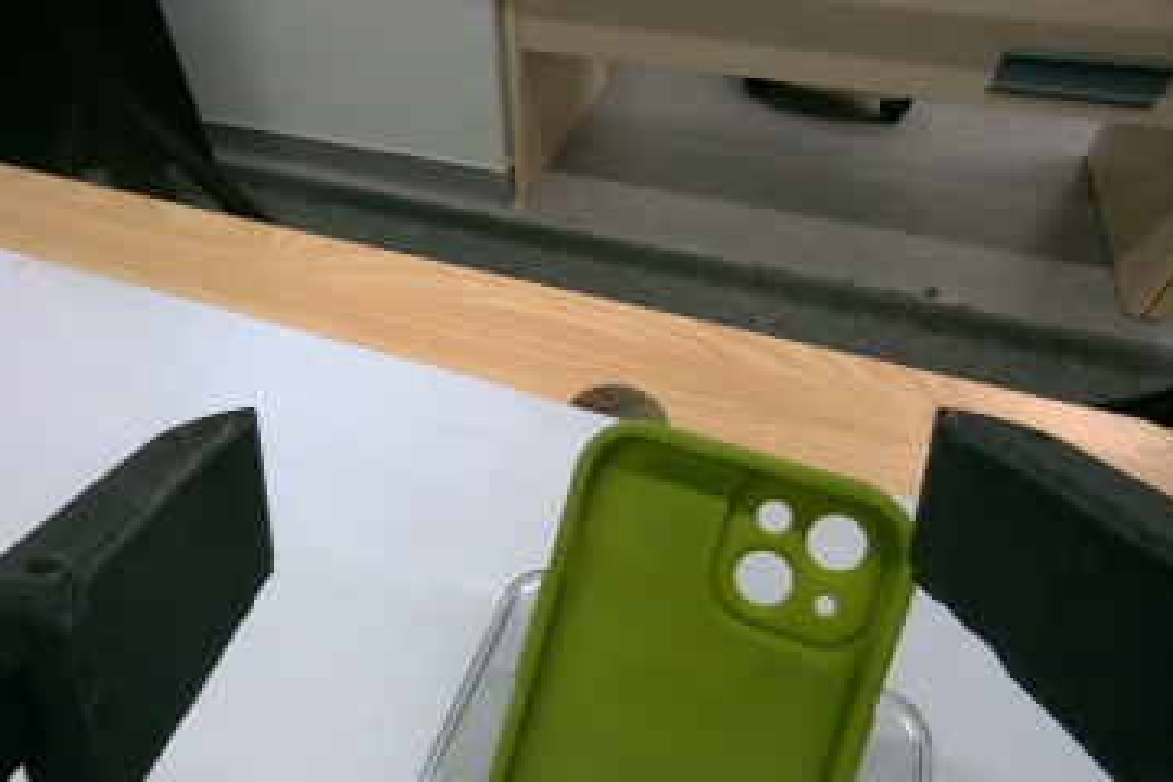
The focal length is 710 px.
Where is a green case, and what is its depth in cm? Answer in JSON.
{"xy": [702, 669], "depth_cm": 16.4}
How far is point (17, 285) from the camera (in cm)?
39.5
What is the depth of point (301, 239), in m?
0.450
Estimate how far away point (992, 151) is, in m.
1.619
